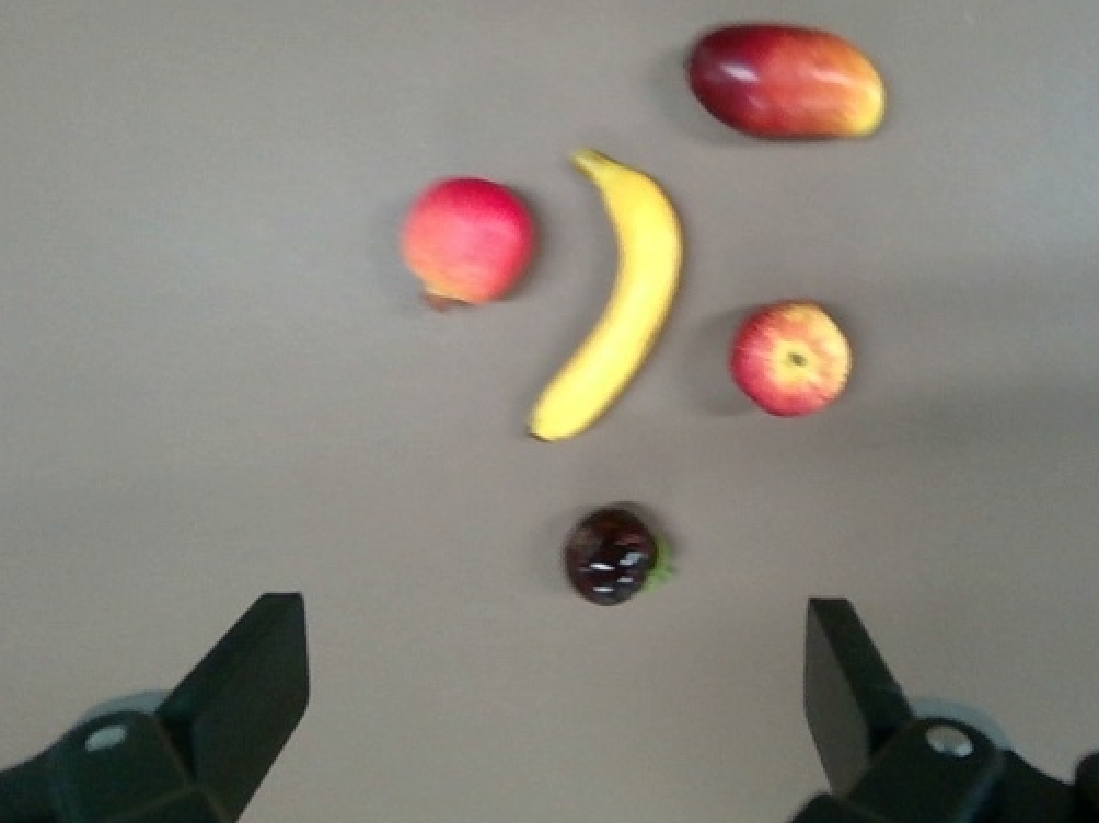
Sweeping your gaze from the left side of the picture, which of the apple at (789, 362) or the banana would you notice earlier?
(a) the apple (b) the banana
b
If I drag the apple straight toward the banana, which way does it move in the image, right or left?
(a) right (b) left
b
